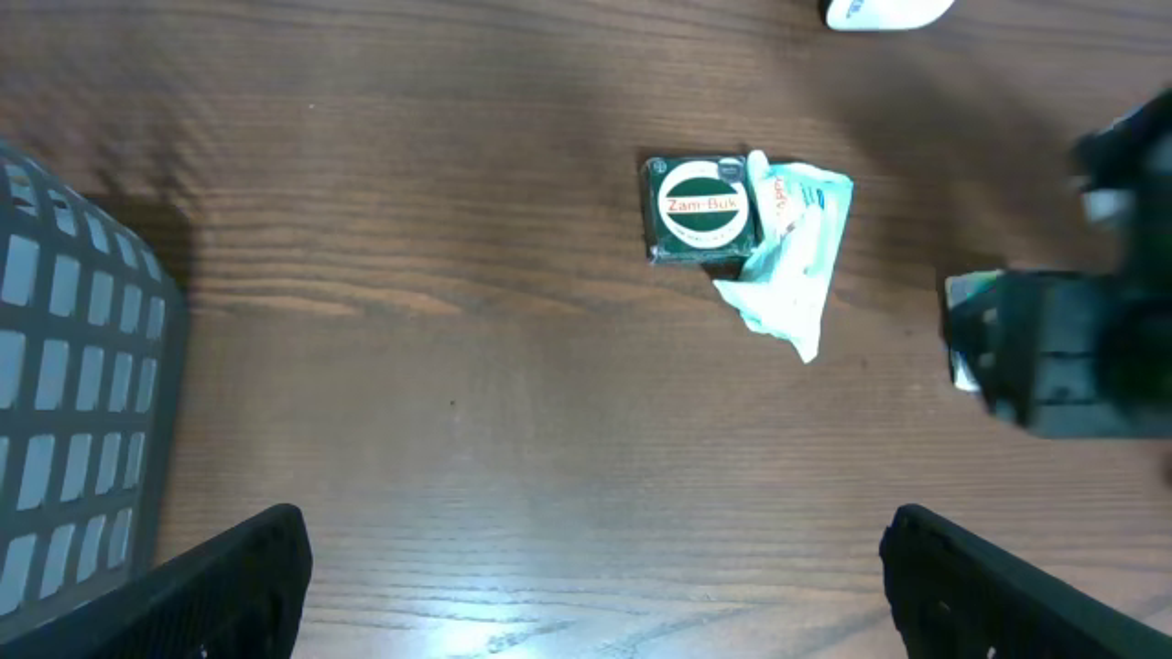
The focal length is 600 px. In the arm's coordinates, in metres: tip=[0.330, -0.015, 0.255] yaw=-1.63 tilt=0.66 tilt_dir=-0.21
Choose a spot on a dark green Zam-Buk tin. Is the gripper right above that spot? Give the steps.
Dark green Zam-Buk tin: pixel (698, 209)
Spot straight below the gripper: (539, 472)
Error right in the image ≈ 0.093 m
Error up in the image ≈ 0.157 m
Image right, in the arm's axes = (cos(yaw), sin(yaw)) = (cos(-1.63), sin(-1.63)) = (-0.059, -0.998)
Image up, in the arm's axes = (-sin(yaw), cos(yaw)) = (0.998, -0.059)
Move = error right · image right + error up · image up = 0.093 · (-0.059, -0.998) + 0.157 · (0.998, -0.059) = (0.151, -0.102) m
Target = tip + move = (0.330, -0.015) + (0.151, -0.102) = (0.481, -0.117) m
Length of the move = √(0.151² + (-0.102)²) = 0.182 m
Lined up (within 0.02 m)? 0.182 ≥ 0.02, so no
